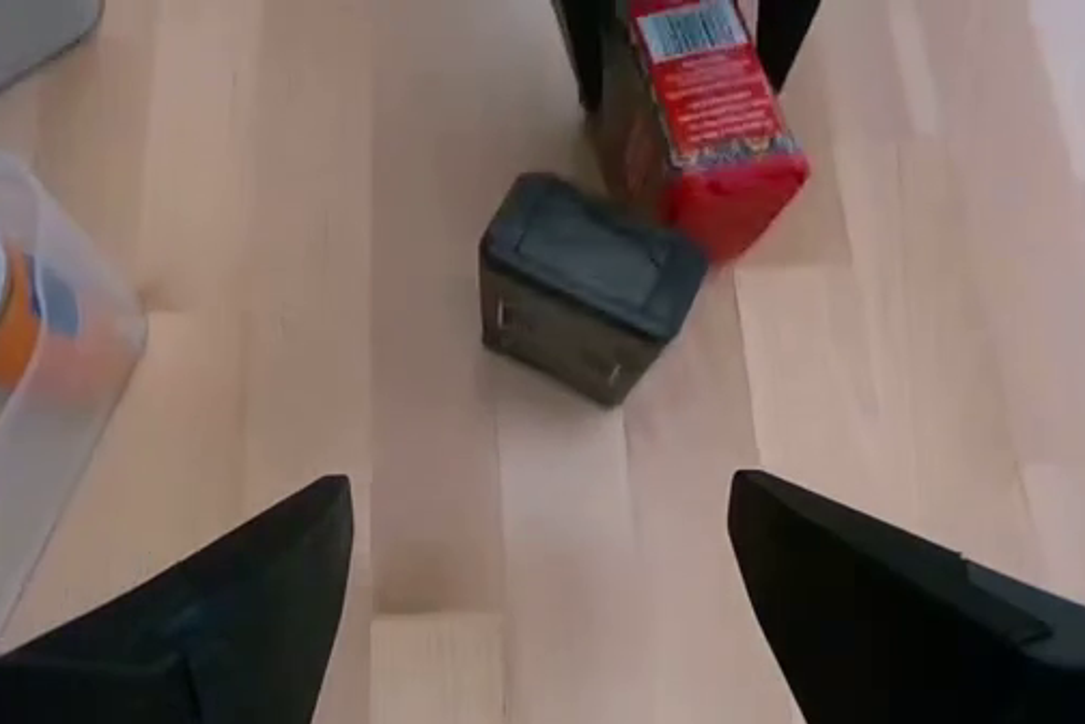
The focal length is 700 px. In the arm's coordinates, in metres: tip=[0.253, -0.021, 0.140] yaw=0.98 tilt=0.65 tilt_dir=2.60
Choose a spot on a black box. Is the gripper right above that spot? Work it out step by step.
Black box: pixel (588, 285)
Going straight down, the gripper lands at: (517, 555)
Offset right in the image: about 0.018 m
Offset up in the image: about 0.065 m
Image right, in the arm's axes = (cos(yaw), sin(yaw)) = (cos(0.98), sin(0.98)) = (0.557, 0.830)
Image up, in the arm's axes = (-sin(yaw), cos(yaw)) = (-0.830, 0.557)
Move = offset right * image right + offset up * image up = 0.018 * (0.557, 0.830) + 0.065 * (-0.830, 0.557) = (-0.044, 0.051) m
Target = tip + move = (0.253, -0.021) + (-0.044, 0.051) = (0.209, 0.030) m
Distance to move = sqrt((-0.044)^2 + 0.051^2) = 0.067 m
Lined up (within 0.02 m)? 0.067 >= 0.02, so no
